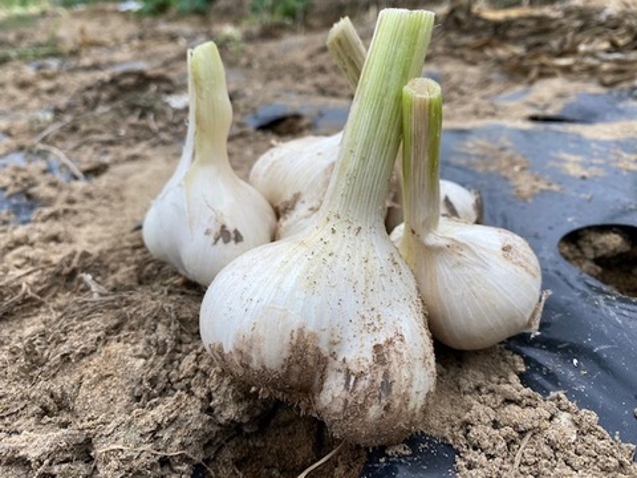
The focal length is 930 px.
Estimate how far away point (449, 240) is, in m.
0.25
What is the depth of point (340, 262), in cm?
23.3
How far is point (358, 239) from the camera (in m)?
0.24
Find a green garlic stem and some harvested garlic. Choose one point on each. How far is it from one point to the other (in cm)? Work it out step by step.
Green garlic stem: at (377, 117), depth: about 23.8 cm
Harvested garlic: at (340, 280), depth: about 23.0 cm
Gap across the image: about 4.2 cm
Depth gap = 23.8 - 23.0 = 0.8 cm
Distance = sqrt(gap across the image^2 + depth gap^2) = sqrt(4.2^2 + 0.8^2) = 4.3 cm
